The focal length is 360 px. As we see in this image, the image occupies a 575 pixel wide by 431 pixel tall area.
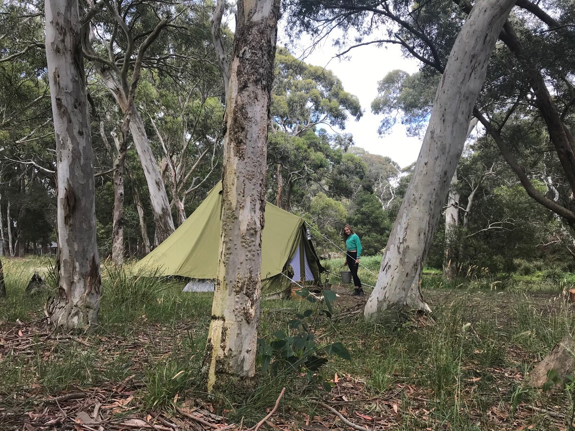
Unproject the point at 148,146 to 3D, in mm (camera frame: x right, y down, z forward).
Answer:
(-3841, -1917, 10070)

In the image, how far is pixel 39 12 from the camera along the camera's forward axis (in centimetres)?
824

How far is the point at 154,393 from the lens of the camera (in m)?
1.87

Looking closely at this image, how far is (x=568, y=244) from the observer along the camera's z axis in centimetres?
1341

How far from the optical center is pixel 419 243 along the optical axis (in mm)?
3824

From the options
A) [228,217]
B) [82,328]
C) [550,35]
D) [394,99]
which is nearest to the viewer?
[228,217]

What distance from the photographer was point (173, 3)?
26.5 feet

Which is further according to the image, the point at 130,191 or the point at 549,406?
the point at 130,191

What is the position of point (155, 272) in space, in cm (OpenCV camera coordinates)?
(-176, 77, 487)

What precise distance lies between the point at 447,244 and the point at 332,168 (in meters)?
9.47

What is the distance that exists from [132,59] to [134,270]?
7410mm

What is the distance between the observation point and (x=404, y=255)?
3.81 metres

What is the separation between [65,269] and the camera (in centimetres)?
318

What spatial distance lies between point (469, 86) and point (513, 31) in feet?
15.5

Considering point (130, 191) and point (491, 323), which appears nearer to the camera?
point (491, 323)

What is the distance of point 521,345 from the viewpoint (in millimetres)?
3273

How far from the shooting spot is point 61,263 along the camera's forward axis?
3.21 metres

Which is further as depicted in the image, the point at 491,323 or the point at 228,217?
the point at 491,323

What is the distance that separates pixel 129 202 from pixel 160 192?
15.5 meters

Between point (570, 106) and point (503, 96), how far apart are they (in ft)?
4.67

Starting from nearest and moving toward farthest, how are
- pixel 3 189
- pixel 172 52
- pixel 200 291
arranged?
pixel 200 291, pixel 172 52, pixel 3 189

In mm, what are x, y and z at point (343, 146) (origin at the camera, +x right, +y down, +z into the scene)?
(3679, -4531, 23969)

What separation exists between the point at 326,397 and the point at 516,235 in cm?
1199
